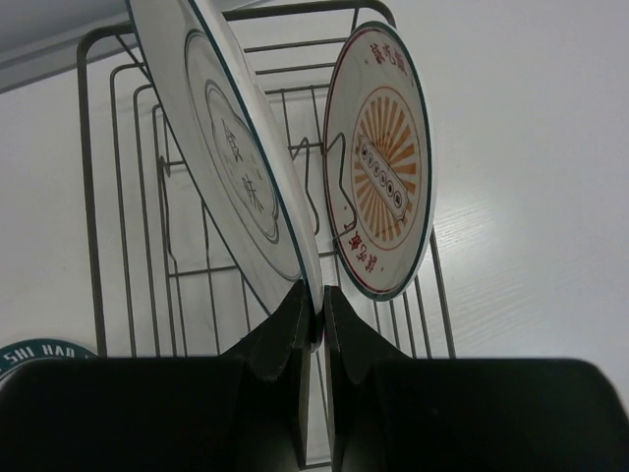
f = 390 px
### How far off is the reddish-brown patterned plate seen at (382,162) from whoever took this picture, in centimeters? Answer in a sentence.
Seen from the camera, the reddish-brown patterned plate seen at (382,162) lies at a depth of 25.7 centimeters.

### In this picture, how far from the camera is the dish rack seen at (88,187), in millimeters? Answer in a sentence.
The dish rack seen at (88,187) is at a depth of 390 millimeters.

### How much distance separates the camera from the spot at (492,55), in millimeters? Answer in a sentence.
The camera is separated from the spot at (492,55) by 423 millimeters.

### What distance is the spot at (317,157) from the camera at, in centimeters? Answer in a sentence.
The camera is separated from the spot at (317,157) by 40.0 centimeters.

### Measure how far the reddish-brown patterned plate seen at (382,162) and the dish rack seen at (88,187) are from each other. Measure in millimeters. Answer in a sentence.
The reddish-brown patterned plate seen at (382,162) and the dish rack seen at (88,187) sit about 308 millimeters from each other.

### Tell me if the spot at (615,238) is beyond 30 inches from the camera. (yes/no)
no

